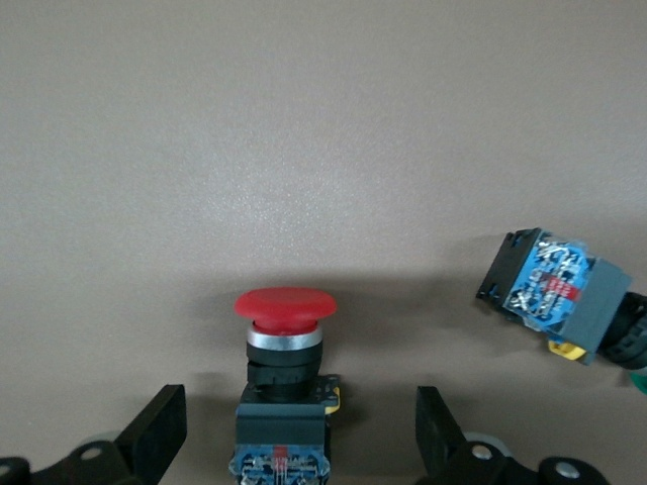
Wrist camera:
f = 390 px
Input: lateral/vertical alignment correction for the red button seen at (283, 349)
Output: Correction is 0.01 meters left and 0.03 meters up.
